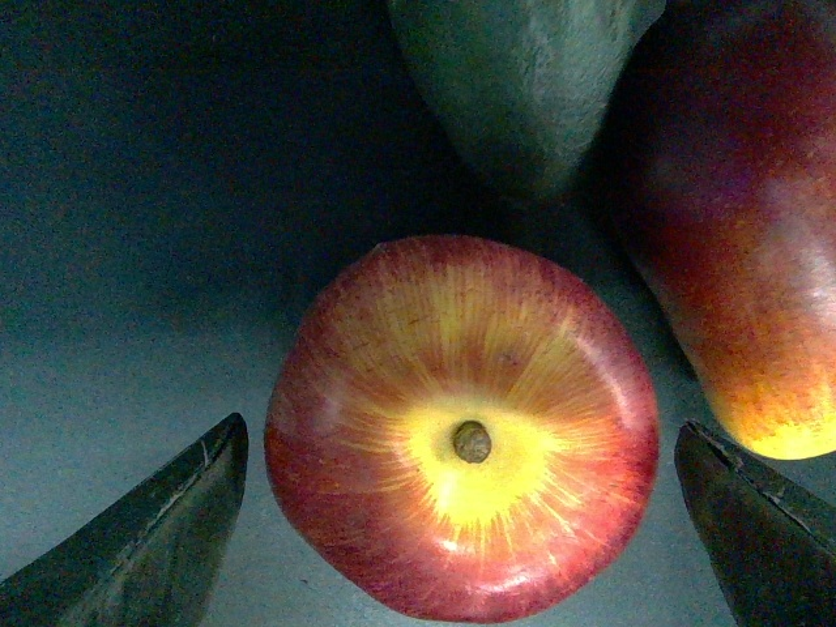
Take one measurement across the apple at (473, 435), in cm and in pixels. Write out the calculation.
Actual size ≈ 6.9 cm
Edges: (285, 362), (645, 503)
Apparent size = √((645 − 285)² + (503 − 362)²) = 387 px
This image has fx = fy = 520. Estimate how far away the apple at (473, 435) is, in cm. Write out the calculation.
Depth = focal length × actual size / apparent size = 520 × 6.9 / 387 = 9.3 cm
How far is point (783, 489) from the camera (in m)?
0.08
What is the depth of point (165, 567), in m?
0.07
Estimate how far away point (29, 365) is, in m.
0.14
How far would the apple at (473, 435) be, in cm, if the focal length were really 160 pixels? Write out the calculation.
Depth = focal length × actual size / apparent size = 160 × 6.9 / 387 = 2.9 cm
